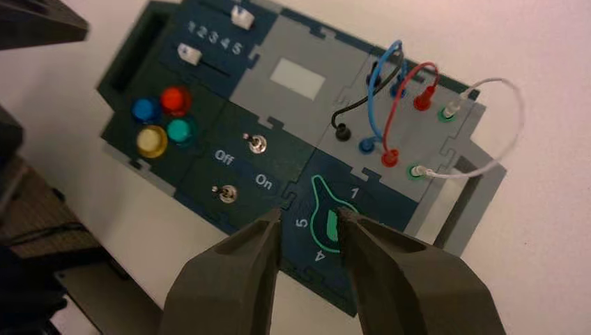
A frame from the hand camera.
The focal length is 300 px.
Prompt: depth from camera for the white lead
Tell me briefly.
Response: Looks like 31.7 centimeters.

